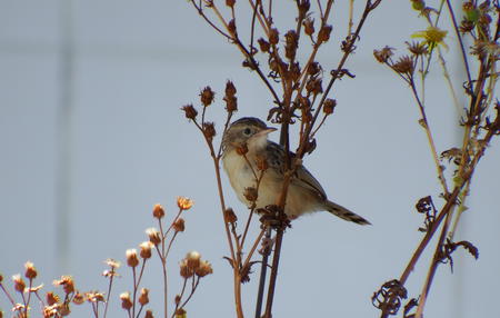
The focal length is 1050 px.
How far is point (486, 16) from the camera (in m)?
0.579
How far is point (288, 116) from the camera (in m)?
0.588
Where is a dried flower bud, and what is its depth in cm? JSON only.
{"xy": [291, 45], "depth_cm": 59.2}
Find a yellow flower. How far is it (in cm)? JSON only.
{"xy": [432, 37], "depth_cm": 58.0}
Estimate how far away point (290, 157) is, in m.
0.592
